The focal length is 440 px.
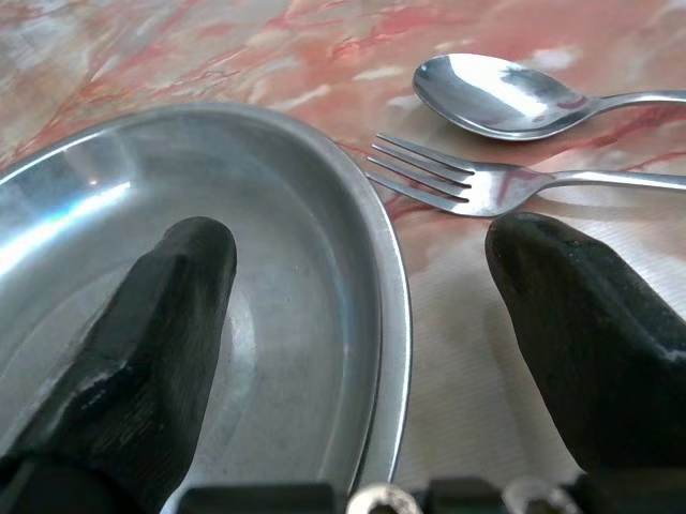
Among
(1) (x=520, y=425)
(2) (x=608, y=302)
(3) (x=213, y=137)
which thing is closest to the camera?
(2) (x=608, y=302)

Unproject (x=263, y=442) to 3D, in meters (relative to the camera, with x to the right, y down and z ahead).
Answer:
(-0.019, 0.046, 0.103)

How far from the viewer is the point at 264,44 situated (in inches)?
9.35

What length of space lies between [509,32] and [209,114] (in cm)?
12.5

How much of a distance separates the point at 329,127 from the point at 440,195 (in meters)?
0.062

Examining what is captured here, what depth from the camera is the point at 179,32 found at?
0.292 meters

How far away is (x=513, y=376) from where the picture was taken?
0.094 meters

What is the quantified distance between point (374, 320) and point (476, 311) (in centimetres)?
2.8

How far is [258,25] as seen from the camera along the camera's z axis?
0.839 feet

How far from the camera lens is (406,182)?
139 millimetres

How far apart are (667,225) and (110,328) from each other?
0.402ft

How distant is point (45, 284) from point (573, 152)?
0.609 feet

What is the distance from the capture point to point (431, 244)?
0.401 feet

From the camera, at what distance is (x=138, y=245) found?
0.158 m

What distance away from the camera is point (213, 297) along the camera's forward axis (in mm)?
85

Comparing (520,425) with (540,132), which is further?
(540,132)

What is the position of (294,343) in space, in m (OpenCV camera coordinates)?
(-0.013, 0.024, 0.116)

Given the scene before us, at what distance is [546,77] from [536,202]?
0.153 feet

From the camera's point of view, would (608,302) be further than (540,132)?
No

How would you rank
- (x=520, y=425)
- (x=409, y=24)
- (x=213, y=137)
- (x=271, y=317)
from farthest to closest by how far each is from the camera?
(x=409, y=24), (x=213, y=137), (x=271, y=317), (x=520, y=425)

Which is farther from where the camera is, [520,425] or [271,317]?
[271,317]

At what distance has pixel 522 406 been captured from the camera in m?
0.090

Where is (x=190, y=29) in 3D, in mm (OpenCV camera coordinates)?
(-102, -152, 289)
